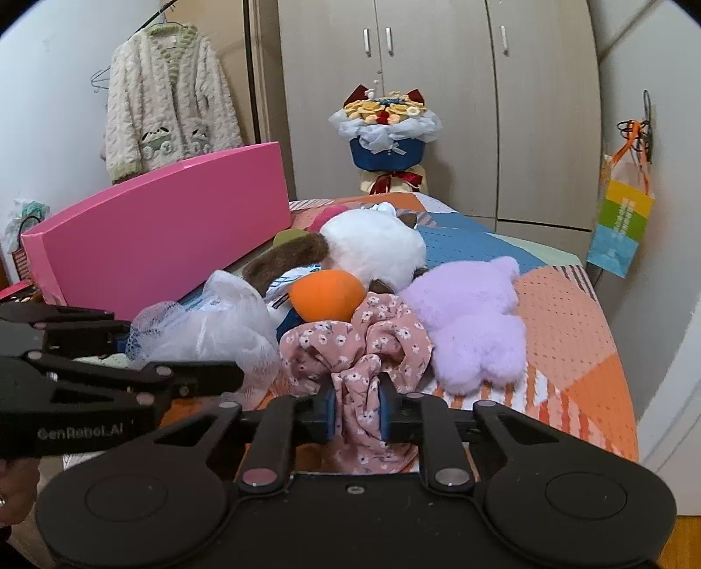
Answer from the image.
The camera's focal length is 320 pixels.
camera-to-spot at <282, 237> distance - 30 cm
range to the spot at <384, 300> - 16 cm
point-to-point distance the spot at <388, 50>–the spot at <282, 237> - 88 cm
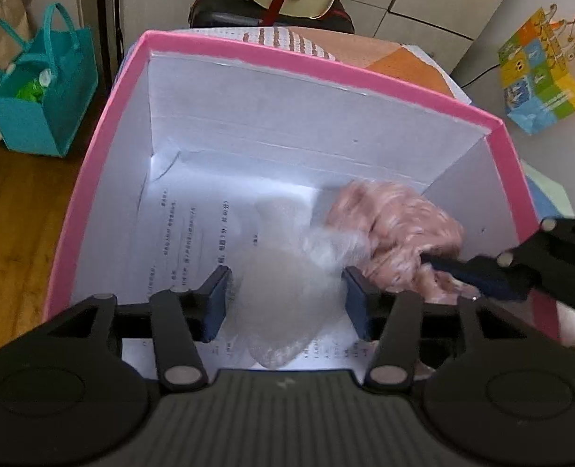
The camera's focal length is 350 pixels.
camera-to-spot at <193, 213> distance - 21 cm
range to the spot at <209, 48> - 14 cm
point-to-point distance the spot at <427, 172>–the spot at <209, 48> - 16 cm
